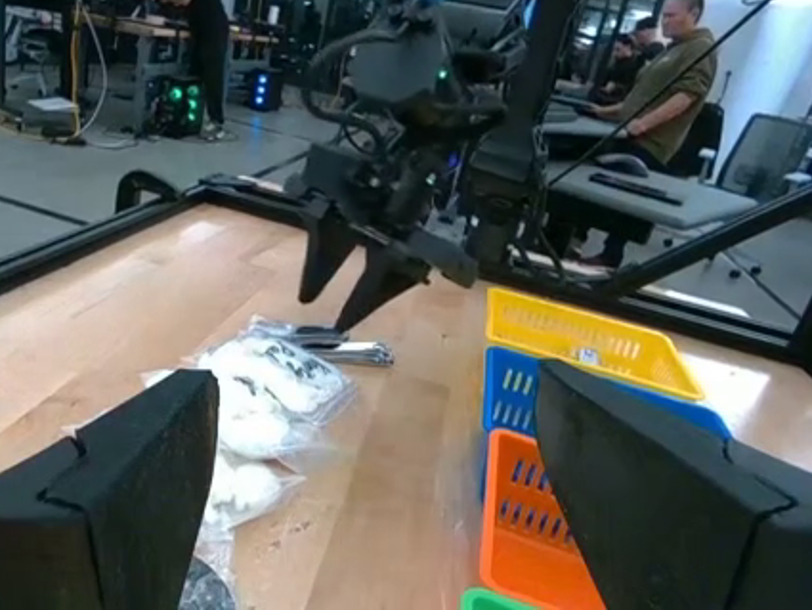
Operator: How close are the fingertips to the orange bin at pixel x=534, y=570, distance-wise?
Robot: The gap is 0.280 metres.
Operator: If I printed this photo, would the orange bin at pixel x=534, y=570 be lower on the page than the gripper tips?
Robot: Yes.
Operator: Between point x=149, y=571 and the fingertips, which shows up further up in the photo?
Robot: The fingertips are further up in the photo.
